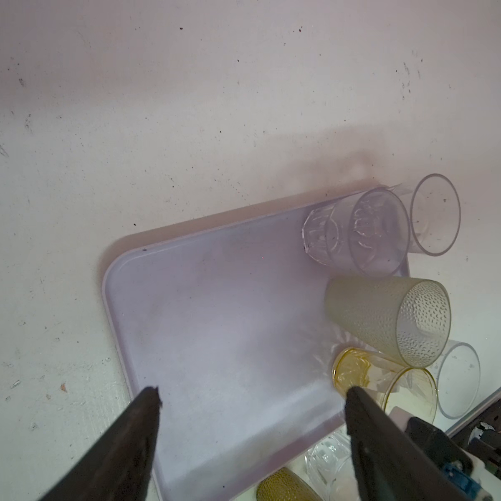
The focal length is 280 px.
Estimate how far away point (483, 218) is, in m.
0.497
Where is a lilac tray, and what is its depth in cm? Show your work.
Pixel: (226, 335)
Opposite edges: (209, 230), (271, 472)
Apparent size = √((271 - 209)² + (472 - 230)²) = 250 px
True size ≈ 27.0 cm
Distance = focal length · true size / apparent size = 280 · 27.0 / 250 = 30.2 cm
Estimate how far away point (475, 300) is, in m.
0.494
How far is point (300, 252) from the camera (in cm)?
34.0
